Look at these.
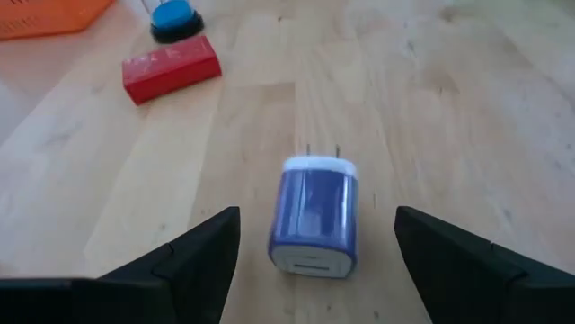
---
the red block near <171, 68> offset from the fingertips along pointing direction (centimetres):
10.0
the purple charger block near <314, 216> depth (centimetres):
9.1
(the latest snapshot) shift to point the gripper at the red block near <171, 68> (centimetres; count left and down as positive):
(8.7, -5.0)
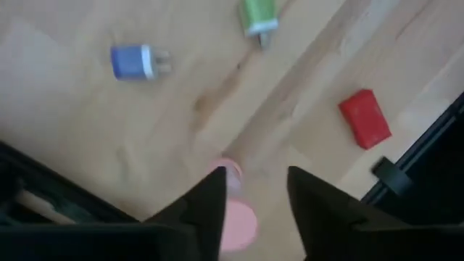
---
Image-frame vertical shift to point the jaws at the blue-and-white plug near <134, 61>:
up
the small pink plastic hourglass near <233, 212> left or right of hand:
left
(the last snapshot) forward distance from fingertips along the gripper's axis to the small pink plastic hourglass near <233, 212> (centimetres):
4.3
